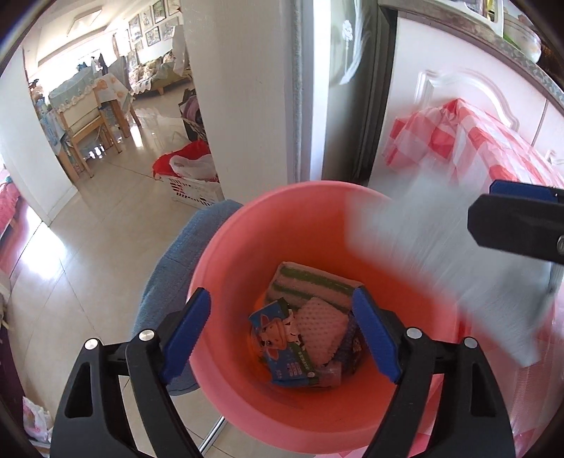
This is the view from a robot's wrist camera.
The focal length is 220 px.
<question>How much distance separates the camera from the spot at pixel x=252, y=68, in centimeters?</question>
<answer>20.1 cm</answer>
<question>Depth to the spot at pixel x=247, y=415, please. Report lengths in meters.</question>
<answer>0.088 m</answer>
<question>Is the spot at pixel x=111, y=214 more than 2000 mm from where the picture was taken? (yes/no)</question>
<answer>no</answer>
